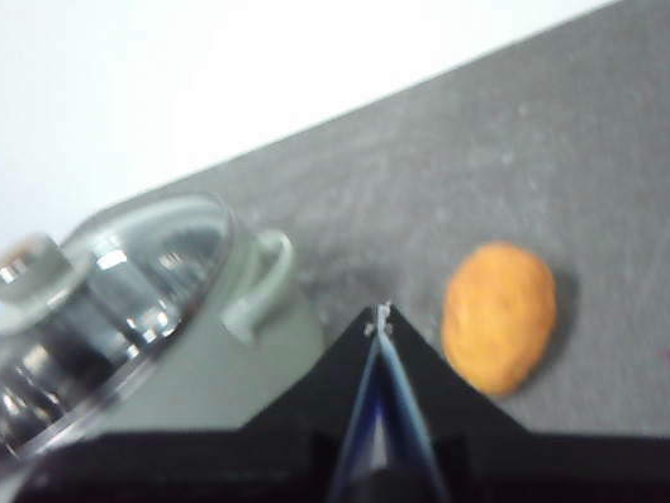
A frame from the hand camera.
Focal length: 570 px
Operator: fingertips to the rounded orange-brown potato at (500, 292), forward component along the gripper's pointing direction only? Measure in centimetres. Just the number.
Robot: 17.2
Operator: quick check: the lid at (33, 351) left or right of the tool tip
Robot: left
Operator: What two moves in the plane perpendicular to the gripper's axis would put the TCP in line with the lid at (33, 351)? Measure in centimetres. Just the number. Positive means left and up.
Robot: (25.7, -18.0)
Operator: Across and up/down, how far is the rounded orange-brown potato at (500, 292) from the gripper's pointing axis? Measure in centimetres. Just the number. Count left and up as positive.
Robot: (-7.0, -8.9)
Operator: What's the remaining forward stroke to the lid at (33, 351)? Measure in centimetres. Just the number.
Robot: 24.5
